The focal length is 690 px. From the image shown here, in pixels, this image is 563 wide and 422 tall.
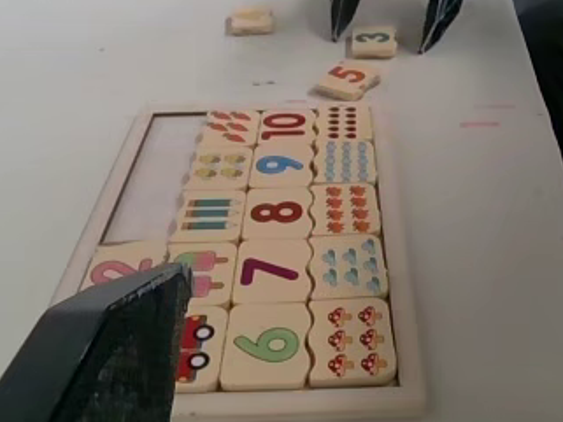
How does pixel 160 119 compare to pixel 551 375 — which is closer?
pixel 551 375

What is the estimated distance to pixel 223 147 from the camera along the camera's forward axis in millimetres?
339

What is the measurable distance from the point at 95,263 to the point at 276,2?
0.297 m

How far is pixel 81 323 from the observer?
0.246 ft

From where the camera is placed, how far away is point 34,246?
292 millimetres

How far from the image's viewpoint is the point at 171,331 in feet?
0.318

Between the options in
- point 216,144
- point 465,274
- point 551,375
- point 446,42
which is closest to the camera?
point 551,375

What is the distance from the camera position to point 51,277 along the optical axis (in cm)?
27.5

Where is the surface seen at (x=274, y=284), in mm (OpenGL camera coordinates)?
(-2, -27, -259)

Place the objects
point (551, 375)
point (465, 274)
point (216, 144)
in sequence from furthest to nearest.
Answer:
point (216, 144) → point (465, 274) → point (551, 375)

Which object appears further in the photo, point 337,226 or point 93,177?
point 93,177

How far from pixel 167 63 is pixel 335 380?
267mm

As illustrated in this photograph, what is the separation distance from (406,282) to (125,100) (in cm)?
20.7

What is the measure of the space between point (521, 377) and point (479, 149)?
143mm

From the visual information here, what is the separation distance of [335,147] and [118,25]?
8.82 inches

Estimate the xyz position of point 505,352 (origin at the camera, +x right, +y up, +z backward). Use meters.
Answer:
(0.076, -0.048, -0.229)

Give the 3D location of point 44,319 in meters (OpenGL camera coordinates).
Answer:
(-0.025, -0.012, -0.078)

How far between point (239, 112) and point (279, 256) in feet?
0.391

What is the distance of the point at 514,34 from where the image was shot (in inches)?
17.47

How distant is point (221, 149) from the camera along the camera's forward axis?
13.29 inches

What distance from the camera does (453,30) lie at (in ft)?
1.486

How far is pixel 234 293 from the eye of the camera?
0.840 feet

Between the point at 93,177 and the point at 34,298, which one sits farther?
the point at 93,177
